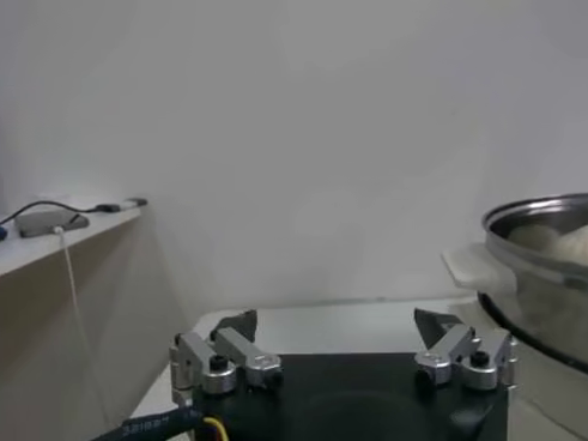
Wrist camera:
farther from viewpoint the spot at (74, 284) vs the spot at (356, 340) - The spot at (74, 284)
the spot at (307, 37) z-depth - 62.9 cm
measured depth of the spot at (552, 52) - 59.6 cm
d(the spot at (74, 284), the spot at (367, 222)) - 56.5 cm
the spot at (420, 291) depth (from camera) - 70.8 cm
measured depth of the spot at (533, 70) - 60.5 cm
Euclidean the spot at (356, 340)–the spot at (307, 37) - 48.1 cm
